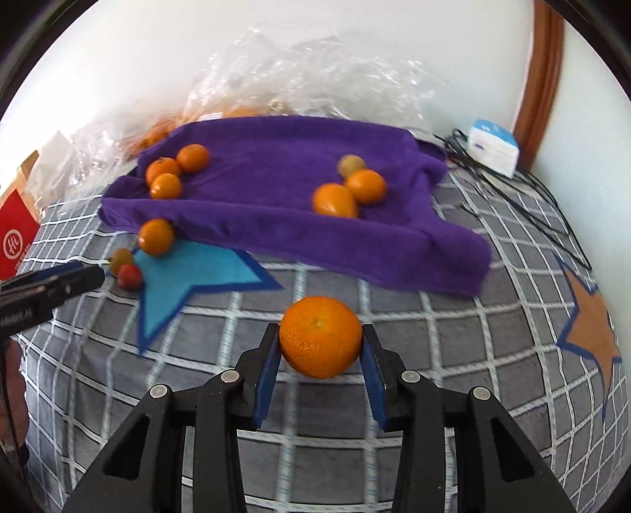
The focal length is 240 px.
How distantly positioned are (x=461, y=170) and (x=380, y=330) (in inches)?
10.63

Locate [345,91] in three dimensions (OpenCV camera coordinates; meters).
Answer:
(0.040, -0.281, 0.310)

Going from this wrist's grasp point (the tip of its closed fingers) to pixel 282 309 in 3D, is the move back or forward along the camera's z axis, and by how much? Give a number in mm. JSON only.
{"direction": "forward", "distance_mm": 22}

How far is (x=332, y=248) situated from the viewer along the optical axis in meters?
0.158

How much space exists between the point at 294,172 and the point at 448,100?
38.2cm

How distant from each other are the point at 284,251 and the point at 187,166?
0.175 m

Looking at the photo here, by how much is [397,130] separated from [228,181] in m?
0.210

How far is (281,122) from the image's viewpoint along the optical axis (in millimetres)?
282

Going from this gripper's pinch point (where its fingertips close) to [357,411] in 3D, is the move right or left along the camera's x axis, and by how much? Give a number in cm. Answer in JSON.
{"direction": "right", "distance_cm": 1.9}

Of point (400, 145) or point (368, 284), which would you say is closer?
point (368, 284)

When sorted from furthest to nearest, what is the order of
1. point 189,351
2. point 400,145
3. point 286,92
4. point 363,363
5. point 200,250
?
point 286,92 → point 400,145 → point 200,250 → point 189,351 → point 363,363

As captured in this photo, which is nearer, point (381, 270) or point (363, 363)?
point (363, 363)

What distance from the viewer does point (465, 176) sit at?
26.4 centimetres

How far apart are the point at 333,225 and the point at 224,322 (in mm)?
92

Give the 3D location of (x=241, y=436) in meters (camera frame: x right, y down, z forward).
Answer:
(-0.041, 0.088, 0.101)

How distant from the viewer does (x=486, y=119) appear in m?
0.358

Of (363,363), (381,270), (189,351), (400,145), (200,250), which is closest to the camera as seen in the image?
(363,363)

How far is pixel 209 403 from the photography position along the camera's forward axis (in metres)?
0.061

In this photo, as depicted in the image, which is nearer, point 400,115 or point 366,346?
point 366,346

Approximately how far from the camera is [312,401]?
115 millimetres

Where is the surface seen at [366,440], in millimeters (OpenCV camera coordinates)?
(24, 89, 102)

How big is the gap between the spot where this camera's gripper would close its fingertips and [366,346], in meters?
0.034

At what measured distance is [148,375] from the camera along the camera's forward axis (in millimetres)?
114

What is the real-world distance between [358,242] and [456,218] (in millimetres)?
121

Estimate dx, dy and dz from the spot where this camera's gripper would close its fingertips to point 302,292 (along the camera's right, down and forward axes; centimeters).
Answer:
(-1.3, -2.1, 3.0)

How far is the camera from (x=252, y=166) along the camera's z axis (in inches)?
9.82

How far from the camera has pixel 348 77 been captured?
292 mm
